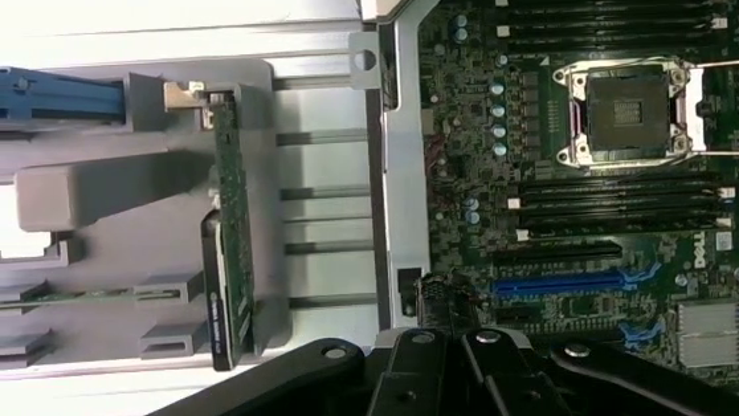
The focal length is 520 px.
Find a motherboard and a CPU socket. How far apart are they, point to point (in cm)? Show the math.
Motherboard: pixel (623, 133), depth ~ 36.1 cm
CPU socket: pixel (628, 101), depth ~ 36.0 cm
Gap across the image ~ 2.2 cm
Depth gap = 36.1 - 36.0 = 0.1 cm
Total distance = sqrt(gap across the image**2 + depth gap**2) = sqrt(2.2**2 + 0.1**2) = 2.2 cm
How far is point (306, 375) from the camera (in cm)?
9.2
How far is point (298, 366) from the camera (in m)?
0.10
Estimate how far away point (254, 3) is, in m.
0.37
